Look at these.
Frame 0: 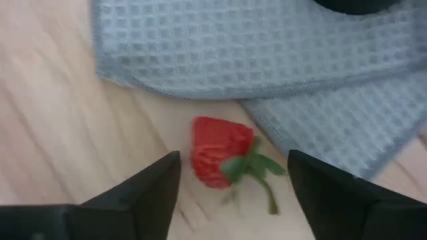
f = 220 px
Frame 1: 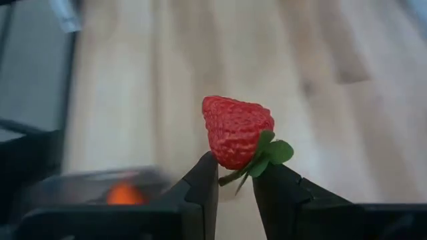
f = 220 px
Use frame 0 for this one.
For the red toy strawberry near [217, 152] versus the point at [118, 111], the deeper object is the point at [118, 111].
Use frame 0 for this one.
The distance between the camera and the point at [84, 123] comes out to 11 cm.
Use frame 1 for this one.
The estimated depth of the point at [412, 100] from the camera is 23 cm.
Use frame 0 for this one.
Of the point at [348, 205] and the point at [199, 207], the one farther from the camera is the point at [199, 207].
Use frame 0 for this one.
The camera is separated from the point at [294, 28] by 12 cm.
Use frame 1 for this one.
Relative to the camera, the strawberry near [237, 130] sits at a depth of 9 cm.
